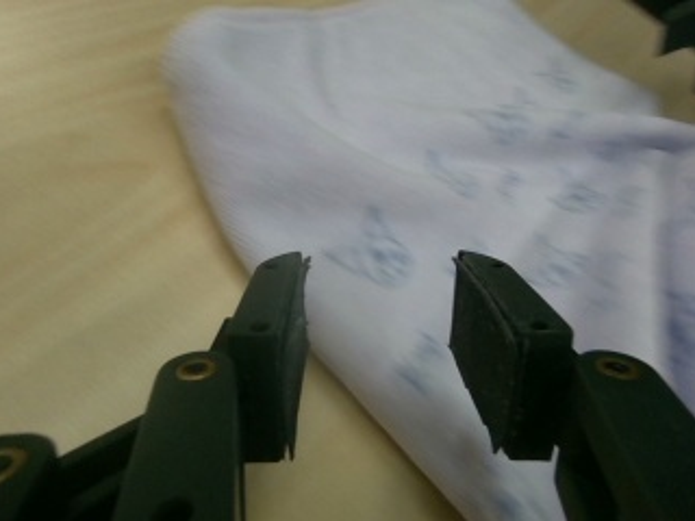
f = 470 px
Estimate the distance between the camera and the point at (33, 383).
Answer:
10.8 centimeters
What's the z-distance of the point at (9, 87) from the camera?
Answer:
14.6 centimeters
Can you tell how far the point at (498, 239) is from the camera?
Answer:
18.5 centimeters
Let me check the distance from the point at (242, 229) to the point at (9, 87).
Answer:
8.9 centimeters
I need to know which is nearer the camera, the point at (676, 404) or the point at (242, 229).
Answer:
The point at (676, 404)
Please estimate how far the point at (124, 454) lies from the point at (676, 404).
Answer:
7.4 centimeters
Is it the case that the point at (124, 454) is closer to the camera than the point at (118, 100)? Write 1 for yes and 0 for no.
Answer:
1
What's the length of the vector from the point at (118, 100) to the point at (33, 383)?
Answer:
9.8 centimeters
